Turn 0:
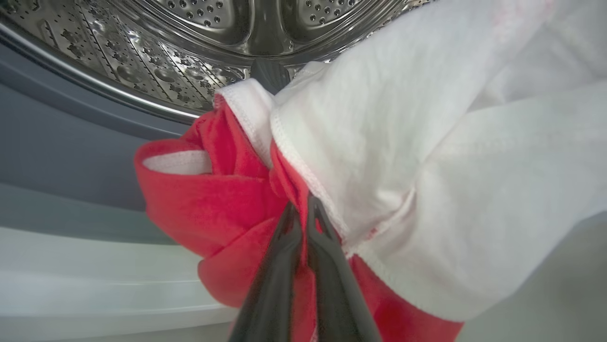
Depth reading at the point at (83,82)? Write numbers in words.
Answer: one hundred thirty-three millimetres
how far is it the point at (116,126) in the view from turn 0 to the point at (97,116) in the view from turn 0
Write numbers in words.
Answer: ten millimetres
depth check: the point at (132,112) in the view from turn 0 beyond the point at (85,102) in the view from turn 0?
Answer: yes
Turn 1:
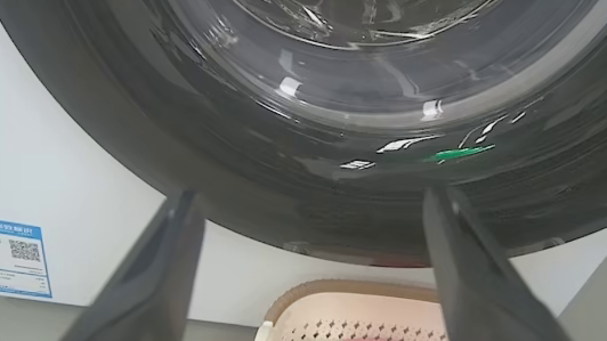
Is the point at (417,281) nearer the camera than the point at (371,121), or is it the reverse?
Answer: the point at (371,121)
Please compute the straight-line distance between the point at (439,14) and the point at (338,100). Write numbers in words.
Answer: one hundred six millimetres
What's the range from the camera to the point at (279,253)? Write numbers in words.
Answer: five hundred sixty-seven millimetres
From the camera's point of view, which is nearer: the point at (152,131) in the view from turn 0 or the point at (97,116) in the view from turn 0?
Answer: the point at (97,116) in the view from turn 0
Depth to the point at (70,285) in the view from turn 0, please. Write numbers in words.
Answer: one hundred fifty-one millimetres
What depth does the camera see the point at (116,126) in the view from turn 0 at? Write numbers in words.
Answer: one hundred thirty-nine millimetres
